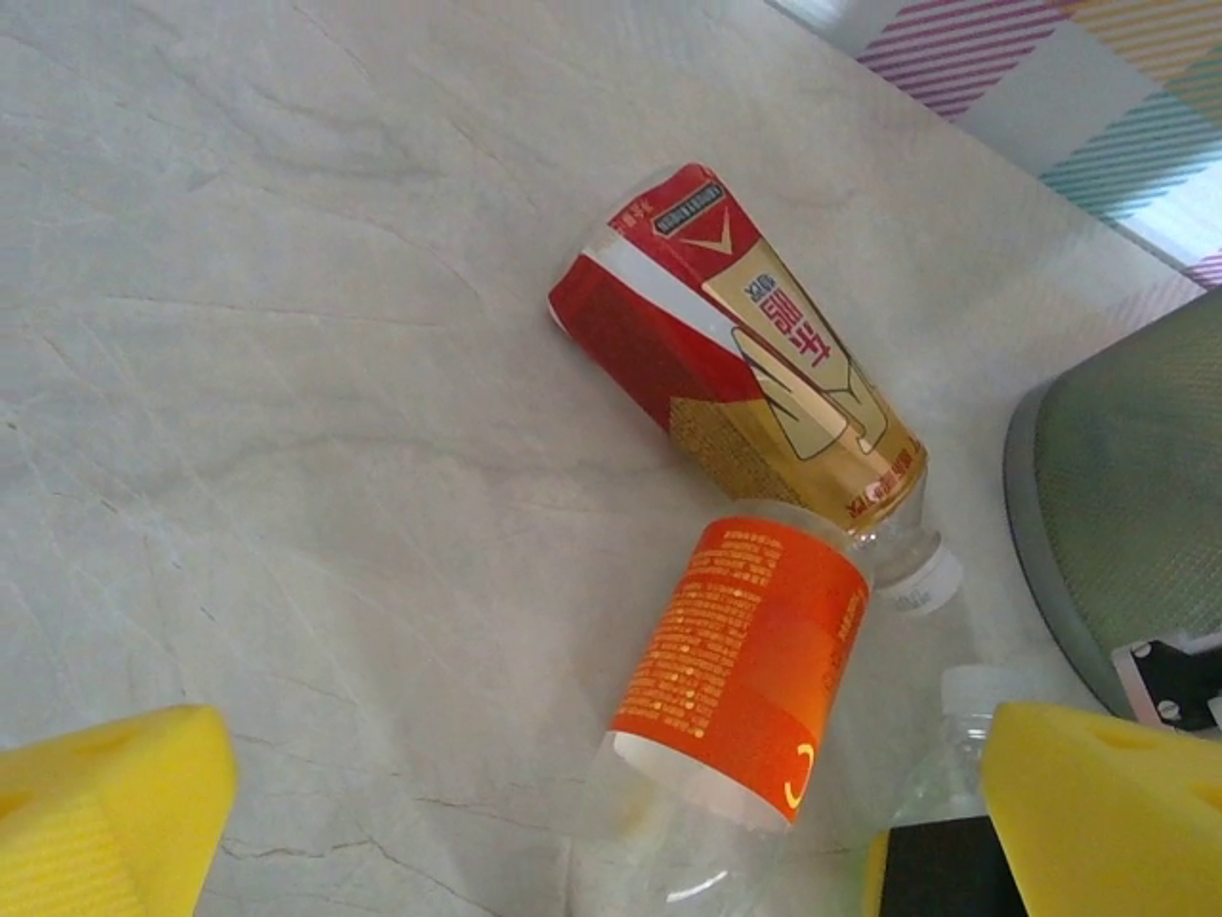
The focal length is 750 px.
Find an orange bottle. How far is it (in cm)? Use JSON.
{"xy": [736, 660], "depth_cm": 21.0}
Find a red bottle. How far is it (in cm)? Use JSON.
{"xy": [736, 344], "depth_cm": 24.4}
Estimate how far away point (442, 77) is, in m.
0.31
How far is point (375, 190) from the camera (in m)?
0.28
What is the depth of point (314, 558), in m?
0.22
